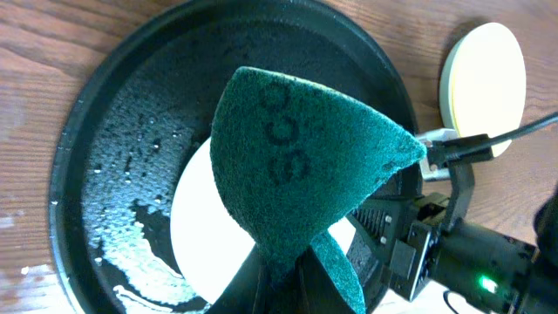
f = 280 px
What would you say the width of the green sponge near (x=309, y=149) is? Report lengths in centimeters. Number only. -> 4.7
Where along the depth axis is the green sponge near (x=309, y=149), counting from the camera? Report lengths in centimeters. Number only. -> 7.6
